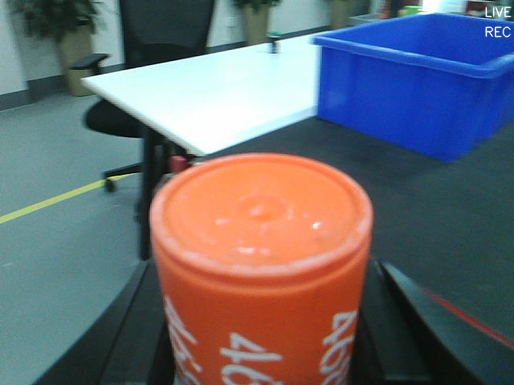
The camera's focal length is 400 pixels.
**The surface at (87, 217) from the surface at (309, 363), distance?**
Around 202.9 cm.

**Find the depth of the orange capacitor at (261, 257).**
Around 7.1 cm.

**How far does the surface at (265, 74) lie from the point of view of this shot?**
Around 135.6 cm.

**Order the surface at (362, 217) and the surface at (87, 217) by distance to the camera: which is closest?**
The surface at (362, 217).

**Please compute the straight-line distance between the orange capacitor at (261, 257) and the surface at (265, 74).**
Around 133.9 cm.

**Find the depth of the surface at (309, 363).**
Around 7.7 cm.

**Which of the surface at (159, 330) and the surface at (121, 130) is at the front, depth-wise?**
The surface at (159, 330).

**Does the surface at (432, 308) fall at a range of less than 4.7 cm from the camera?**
No.

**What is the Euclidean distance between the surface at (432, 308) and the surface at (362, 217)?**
Around 2.4 cm.

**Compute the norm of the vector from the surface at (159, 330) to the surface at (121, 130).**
Around 176.7 cm.

